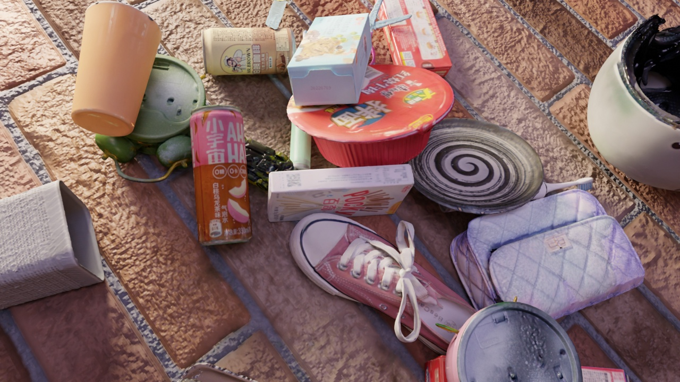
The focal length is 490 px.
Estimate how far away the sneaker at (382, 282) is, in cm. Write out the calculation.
Opposite edges: (306, 216), (465, 321)
True size parallel to the image plane ~ 20.4 cm
Size in the image = sqrt((465 - 306)**2 + (321 - 216)**2) = 191 px
Distance = focal length * true size / size in the image = 490 * 20.4 / 191 = 52.3 cm
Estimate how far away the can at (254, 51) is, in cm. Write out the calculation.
Opposite edges: (203, 50), (295, 49)
True size parallel to the image plane ~ 12.0 cm
Size in the image = sqrt((295 - 203)**2 + (50 - 49)**2) = 92 px
Distance = focal length * true size / size in the image = 490 * 12.0 / 92 = 63.9 cm
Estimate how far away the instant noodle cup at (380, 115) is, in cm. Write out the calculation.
Opposite edges: (316, 144), (452, 89)
True size parallel to the image plane ~ 17.5 cm
Size in the image = sqrt((452 - 316)**2 + (144 - 89)**2) = 147 px
Distance = focal length * true size / size in the image = 490 * 17.5 / 147 = 58.3 cm
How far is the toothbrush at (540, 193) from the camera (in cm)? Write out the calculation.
Opposite edges: (442, 211), (593, 180)
True size parallel to the image plane ~ 19.9 cm
Size in the image = sqrt((593 - 442)**2 + (211 - 180)**2) = 154 px
Distance = focal length * true size / size in the image = 490 * 19.9 / 154 = 63.3 cm
